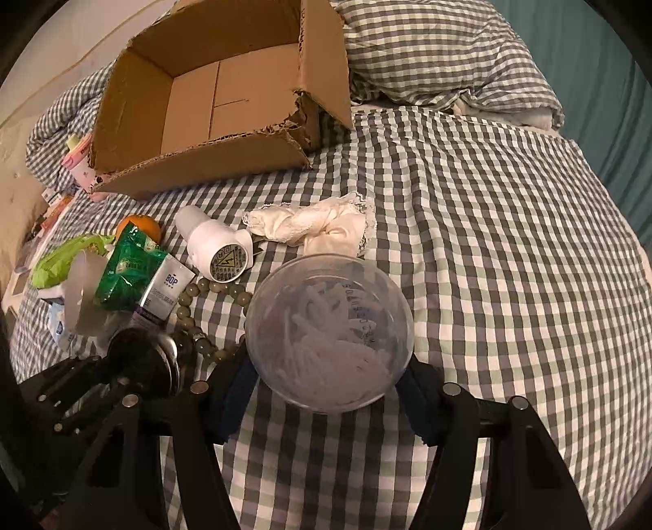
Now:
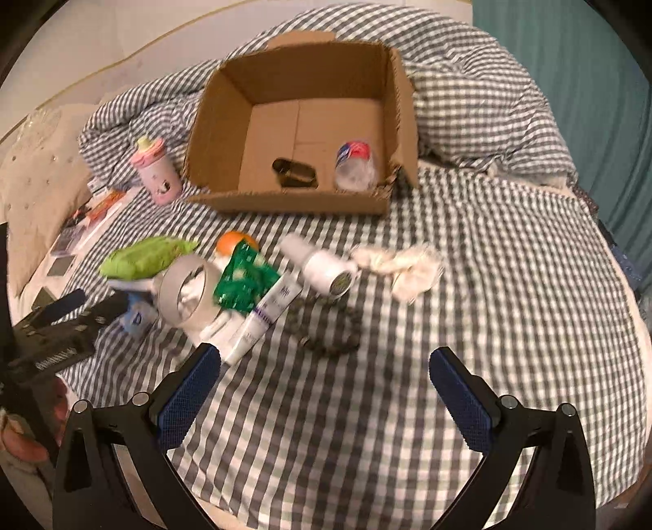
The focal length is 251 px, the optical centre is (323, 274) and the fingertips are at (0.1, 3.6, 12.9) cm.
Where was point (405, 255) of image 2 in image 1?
[314, 209]
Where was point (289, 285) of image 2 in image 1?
[176, 272]
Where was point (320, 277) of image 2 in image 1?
[199, 255]
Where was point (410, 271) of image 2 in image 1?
[324, 233]
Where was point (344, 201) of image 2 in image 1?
[244, 151]
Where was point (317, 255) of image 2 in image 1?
[200, 227]
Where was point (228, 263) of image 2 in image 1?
[112, 253]
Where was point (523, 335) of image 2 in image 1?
[514, 319]
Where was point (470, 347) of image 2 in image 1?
[427, 347]
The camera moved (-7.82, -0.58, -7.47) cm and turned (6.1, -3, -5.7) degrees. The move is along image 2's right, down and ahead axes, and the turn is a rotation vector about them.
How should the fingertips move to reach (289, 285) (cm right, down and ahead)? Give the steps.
In image 1: (176, 272)
Lens distortion: too large to triangulate
Depth by eye ≈ 27.3 cm
Right of the camera = (x − centre x) × depth ÷ focal length = (289 − 323) × 27.3 ÷ 251 = -3.7 cm
Down from the camera = (y − centre y) × depth ÷ focal length = (285 − 274) × 27.3 ÷ 251 = 1.2 cm
From the fingertips = (right, down, depth) − fingertips = (-3.7, 1.2, 27.3) − (0.1, 3.6, 12.9) = (-3.8, -2.4, 14.4) cm
Is that point where the fingertips would close? no
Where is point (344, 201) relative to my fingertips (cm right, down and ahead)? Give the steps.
In image 1: (244, 151)
Lens distortion: too large to triangulate
Depth by eye ≈ 28.6 cm
Right of the camera ≈ 2.4 cm
Down from the camera ≈ -8.6 cm
From the fingertips = (right, down, depth) − fingertips = (2.4, -8.6, 28.6) − (0.1, 3.6, 12.9) = (2.3, -12.2, 15.7) cm
Is that point where the fingertips would close? no
